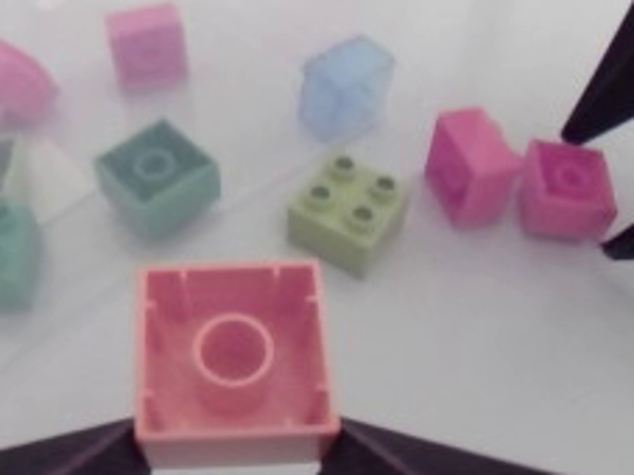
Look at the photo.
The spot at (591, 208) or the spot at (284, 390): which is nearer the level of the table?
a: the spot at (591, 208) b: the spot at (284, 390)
a
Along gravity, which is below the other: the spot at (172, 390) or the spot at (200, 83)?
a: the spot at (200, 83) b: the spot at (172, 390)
a
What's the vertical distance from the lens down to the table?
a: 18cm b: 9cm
a
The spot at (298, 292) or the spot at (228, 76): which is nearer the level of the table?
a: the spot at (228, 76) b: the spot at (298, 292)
a
